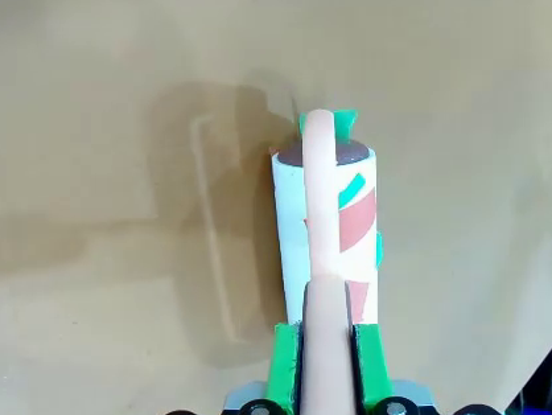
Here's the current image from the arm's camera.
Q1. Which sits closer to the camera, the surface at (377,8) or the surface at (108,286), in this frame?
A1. the surface at (108,286)

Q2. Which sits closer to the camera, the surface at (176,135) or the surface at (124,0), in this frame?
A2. the surface at (124,0)

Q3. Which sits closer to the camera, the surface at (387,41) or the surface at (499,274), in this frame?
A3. the surface at (387,41)

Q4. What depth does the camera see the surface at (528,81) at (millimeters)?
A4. 380 mm

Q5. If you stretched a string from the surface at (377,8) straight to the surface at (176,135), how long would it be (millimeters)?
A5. 132 mm

